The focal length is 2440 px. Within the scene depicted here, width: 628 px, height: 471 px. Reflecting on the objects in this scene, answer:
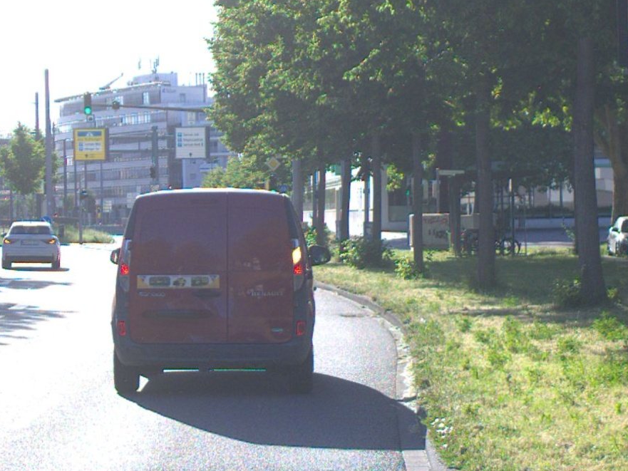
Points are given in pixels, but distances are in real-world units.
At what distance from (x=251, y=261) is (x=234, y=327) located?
0.56 meters

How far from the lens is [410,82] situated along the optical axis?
46133 mm

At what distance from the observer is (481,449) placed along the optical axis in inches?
576

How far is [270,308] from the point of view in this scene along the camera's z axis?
20281 millimetres

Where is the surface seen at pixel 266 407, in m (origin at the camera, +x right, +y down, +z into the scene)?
(-0.39, 1.42, 20.23)

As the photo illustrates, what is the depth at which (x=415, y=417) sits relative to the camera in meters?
19.7

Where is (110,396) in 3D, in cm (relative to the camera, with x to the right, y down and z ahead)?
(-180, 142, 2164)

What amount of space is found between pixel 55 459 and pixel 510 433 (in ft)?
9.95

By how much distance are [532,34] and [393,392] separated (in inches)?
816

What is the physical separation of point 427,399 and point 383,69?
31.2m

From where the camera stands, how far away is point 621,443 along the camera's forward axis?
580 inches

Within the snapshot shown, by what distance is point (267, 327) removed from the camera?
66.3ft

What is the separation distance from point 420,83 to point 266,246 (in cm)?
2593

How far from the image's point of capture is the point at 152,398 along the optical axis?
20.8 meters

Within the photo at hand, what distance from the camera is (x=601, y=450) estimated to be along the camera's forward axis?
1438 cm

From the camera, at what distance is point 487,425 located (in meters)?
16.3

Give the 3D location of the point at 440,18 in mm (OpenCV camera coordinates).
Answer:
(1957, -3328, 37892)
